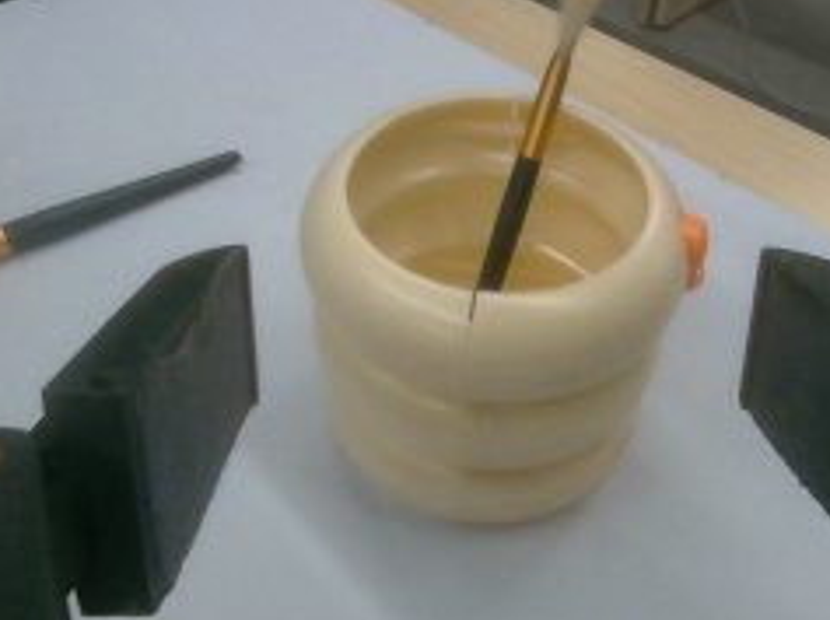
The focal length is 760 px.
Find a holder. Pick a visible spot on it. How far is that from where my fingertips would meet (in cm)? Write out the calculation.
Where the fingertips would meet: pixel (489, 286), depth ≈ 11.2 cm
Holder: pixel (485, 348), depth ≈ 17.2 cm
Forward = object depth - fingertip depth = 17.2 - 11.2 = 6.0 cm
Right of the fingertips ≈ 0.4 cm
Down from the fingertips ≈ 1.8 cm
Distance = sqrt(forward^2 + right^2 + down^2) = sqrt(6.0^2 + 0.4^2 + 1.8^2) = 6.3 cm
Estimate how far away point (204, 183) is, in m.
0.35
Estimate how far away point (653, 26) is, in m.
1.76
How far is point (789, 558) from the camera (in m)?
0.23
